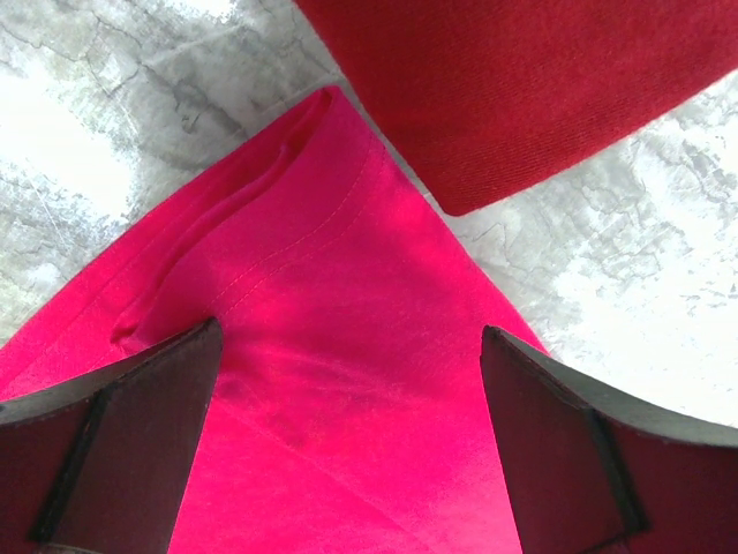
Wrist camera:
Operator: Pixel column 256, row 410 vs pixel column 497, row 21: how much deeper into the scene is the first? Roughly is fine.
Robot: 11cm
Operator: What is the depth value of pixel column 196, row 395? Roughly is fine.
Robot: 13cm
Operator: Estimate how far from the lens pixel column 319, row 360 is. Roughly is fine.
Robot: 17cm
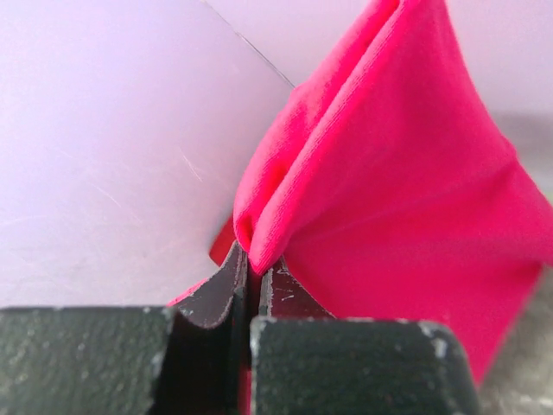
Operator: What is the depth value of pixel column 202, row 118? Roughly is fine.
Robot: 39cm
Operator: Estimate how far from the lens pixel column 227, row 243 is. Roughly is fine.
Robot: 41cm
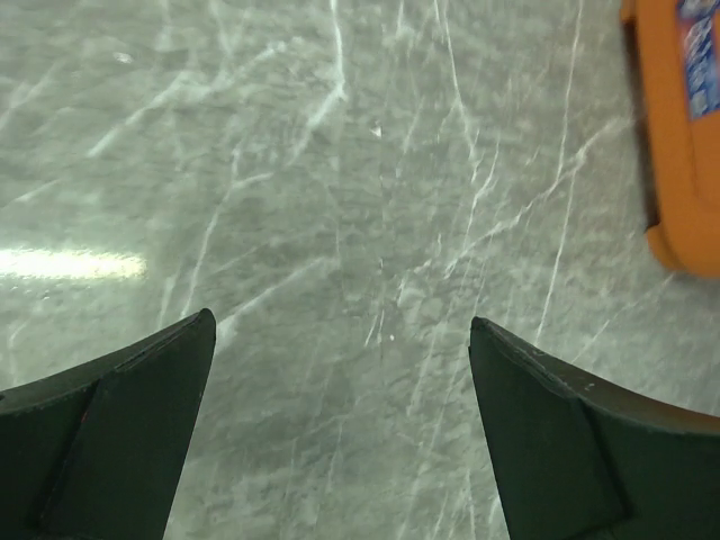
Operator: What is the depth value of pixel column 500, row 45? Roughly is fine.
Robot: 41cm
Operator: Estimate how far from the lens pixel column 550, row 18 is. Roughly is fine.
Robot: 44cm
